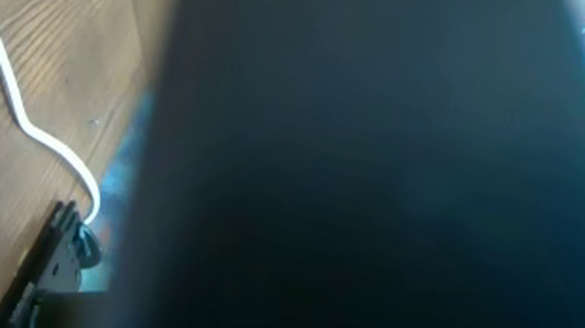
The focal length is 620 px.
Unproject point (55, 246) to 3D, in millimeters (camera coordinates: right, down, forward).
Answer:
(-228, 78, 594)

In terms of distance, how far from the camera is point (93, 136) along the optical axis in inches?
29.87

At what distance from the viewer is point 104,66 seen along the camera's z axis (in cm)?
80.3

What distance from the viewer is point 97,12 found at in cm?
78.6

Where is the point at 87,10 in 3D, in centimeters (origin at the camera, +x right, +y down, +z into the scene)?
(-25.7, -19.3, 74.8)

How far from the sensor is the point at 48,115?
63.4 cm

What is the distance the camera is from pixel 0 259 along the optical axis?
53.7 centimetres

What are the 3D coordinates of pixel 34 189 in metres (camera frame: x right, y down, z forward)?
(-0.253, 0.024, 0.602)

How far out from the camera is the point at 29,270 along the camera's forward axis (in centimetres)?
56.9

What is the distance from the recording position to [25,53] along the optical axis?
0.59 m

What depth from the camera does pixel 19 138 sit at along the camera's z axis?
57.3 cm

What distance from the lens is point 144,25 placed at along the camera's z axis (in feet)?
3.21
